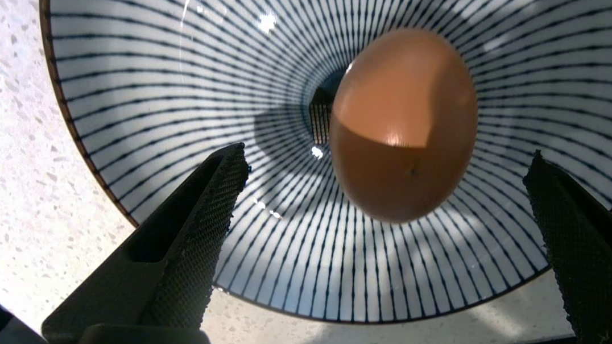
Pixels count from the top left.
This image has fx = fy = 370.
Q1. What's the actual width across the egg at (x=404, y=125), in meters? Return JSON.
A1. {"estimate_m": 0.039}

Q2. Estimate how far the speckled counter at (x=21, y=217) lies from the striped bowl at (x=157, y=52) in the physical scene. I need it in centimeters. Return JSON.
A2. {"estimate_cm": 12.5}

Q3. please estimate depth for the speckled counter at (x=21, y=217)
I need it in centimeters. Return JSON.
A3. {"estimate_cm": 17.3}

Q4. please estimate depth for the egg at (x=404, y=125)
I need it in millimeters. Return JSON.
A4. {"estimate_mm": 91}

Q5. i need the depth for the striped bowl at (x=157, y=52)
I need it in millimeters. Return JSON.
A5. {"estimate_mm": 116}

